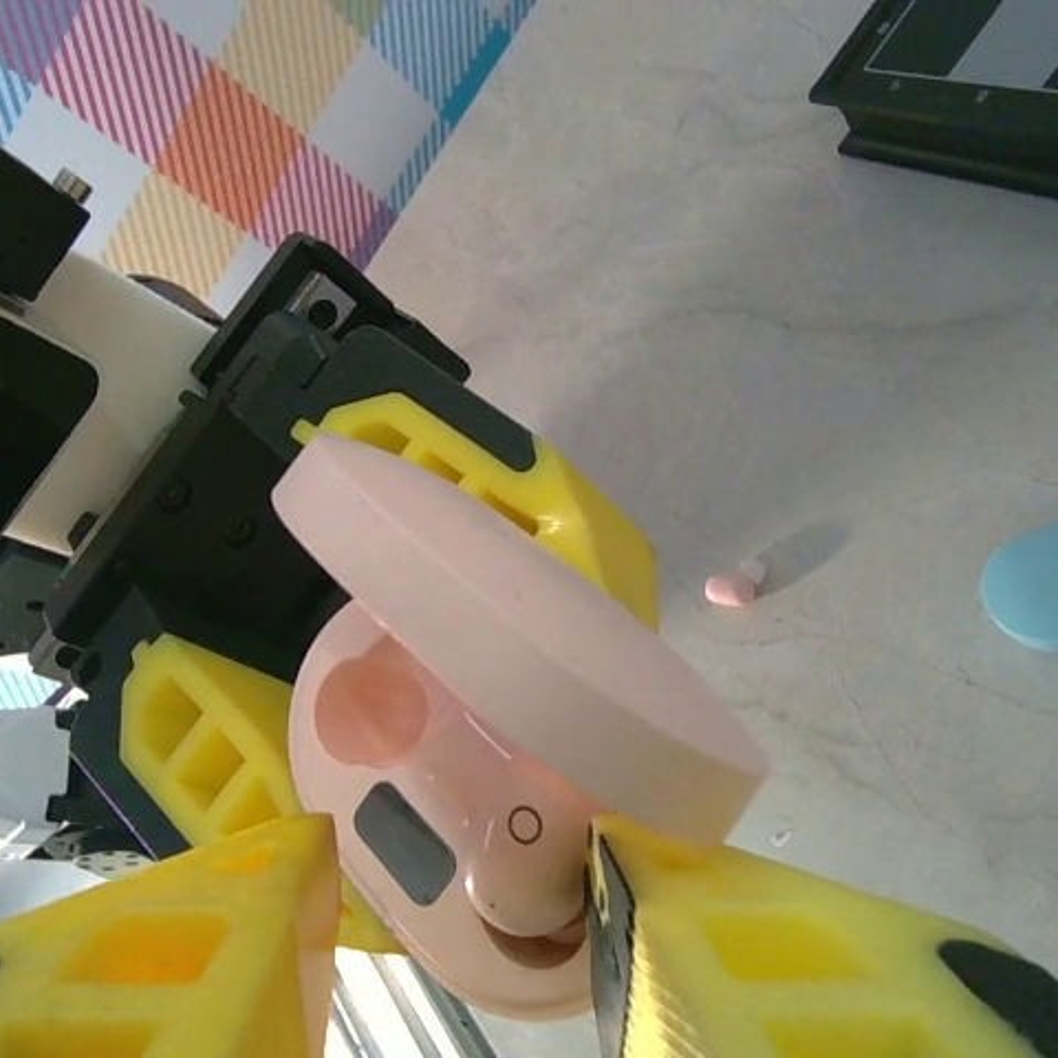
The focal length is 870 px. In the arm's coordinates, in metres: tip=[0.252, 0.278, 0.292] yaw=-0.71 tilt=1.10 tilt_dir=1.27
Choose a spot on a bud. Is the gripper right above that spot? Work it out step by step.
Bud: at (514, 871)
Going straight down, the gripper lands at: (507, 866)
Offset right in the picture ≈ 0.001 m
Offset up in the picture ≈ 0.000 m
Picture right, in the arm's axes = (cos(yaw), sin(yaw)) = (cos(-0.71), sin(-0.71)) = (0.758, -0.652)
Picture up, in the arm's axes = (-sin(yaw), cos(yaw)) = (0.652, 0.758)
Move = offset right × picture right + offset up × picture up = 0.001 × (0.758, -0.652) + 0.000 × (0.652, 0.758) = (0.001, -0.001) m
Target = tip + move = (0.252, 0.278) + (0.001, -0.001) = (0.253, 0.277) m
Length of the move = √(0.001² + (-0.001)²) = 0.001 m
Lined up (within 0.02 m)? 0.001 < 0.02, so yes
